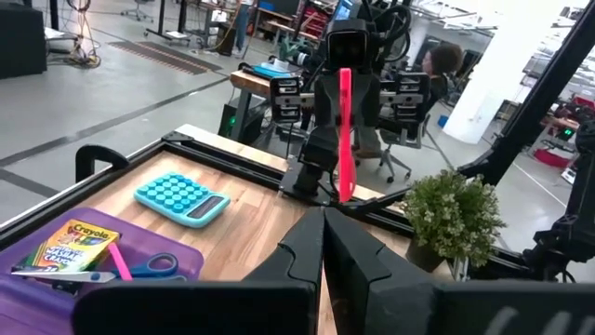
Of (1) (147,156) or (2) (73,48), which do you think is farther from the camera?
(2) (73,48)

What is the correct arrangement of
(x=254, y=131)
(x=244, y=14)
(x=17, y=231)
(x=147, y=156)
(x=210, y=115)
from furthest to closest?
(x=244, y=14)
(x=210, y=115)
(x=254, y=131)
(x=147, y=156)
(x=17, y=231)

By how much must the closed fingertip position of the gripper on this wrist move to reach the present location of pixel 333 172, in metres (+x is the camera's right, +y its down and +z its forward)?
(0.074, -0.012, 0.637)

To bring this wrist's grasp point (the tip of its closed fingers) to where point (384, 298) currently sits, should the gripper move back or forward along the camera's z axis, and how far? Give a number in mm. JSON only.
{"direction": "back", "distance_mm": 58}

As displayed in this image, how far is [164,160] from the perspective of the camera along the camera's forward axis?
71.4 centimetres

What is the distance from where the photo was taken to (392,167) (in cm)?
361.7

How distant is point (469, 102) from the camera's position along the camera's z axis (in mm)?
4840

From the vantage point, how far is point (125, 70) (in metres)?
3.90

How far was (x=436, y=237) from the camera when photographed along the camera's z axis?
0.55 m

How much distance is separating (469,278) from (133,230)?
70.0cm

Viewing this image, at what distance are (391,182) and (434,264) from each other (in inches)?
106.11

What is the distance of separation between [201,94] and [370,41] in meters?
3.91

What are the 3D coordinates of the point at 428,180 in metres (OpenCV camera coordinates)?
(0.263, 0.023, 0.613)

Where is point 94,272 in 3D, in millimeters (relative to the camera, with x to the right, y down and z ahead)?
(-275, 137, 399)

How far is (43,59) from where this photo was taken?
10.062ft

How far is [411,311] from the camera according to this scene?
4.3 centimetres

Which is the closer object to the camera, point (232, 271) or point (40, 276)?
point (40, 276)

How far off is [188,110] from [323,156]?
3092mm

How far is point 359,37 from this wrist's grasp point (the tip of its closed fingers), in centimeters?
33.5

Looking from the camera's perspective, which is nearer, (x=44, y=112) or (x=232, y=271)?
(x=232, y=271)

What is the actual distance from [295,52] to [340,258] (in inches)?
83.58

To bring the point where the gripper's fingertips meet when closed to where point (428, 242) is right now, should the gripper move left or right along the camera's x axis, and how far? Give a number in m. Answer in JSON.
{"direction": "right", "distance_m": 0.235}

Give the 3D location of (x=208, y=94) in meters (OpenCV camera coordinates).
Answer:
(-1.216, -1.011, 4.035)

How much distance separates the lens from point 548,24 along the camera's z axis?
4.13 meters

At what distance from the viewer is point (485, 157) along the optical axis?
0.62 metres

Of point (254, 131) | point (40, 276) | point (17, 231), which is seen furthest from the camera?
point (254, 131)

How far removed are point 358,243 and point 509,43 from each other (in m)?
5.60
